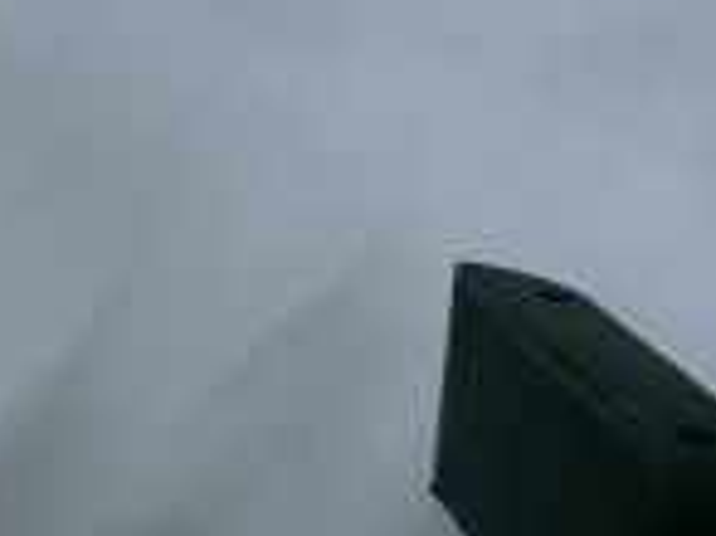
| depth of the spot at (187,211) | 14.8 cm. |
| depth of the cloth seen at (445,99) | 16.0 cm. |
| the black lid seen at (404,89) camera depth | Not in frame. |
